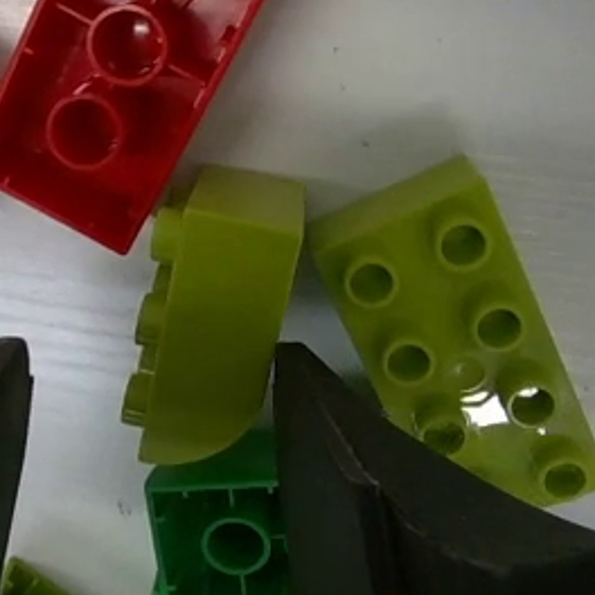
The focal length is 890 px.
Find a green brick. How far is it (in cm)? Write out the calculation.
Position in the image: (424, 278)
Opposite edges: (374, 388), (542, 316)
Span in pixels = sqrt((542 - 374)^2 + (388 - 316)^2) = 183 px
True span ≈ 3.1 cm
Distance = focal length * true span / span in pixels = 890 * 3.1 / 183 = 15.1 cm
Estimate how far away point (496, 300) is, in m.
0.15
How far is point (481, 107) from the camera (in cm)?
15.9
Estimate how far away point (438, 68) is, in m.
0.16
